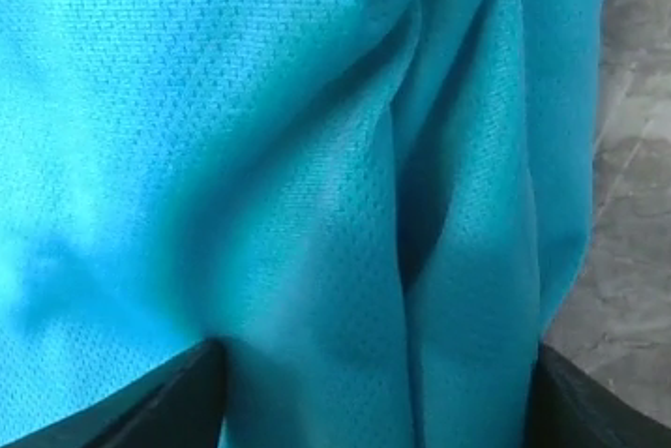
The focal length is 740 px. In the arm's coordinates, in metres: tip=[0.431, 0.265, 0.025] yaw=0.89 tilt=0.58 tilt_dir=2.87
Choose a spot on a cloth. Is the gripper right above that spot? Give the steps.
Cloth: pixel (143, 90)
Spot straight below the gripper: (370, 361)
Offset right in the image ≈ -0.028 m
Offset up in the image ≈ 0.056 m
Image right, in the arm's axes = (cos(yaw), sin(yaw)) = (cos(0.89), sin(0.89)) = (0.629, 0.777)
Image up, in the arm's axes = (-sin(yaw), cos(yaw)) = (-0.777, 0.629)
Move = offset right · image right + offset up · image up = -0.028 · (0.629, 0.777) + 0.056 · (-0.777, 0.629) = (-0.061, 0.013) m
New position = tip + move = (0.431, 0.265) + (-0.061, 0.013) = (0.370, 0.278) m
Distance to move = √((-0.061)² + 0.013²) = 0.062 m
Lined up (within 0.02 m)? 0.062 ≥ 0.02, so no
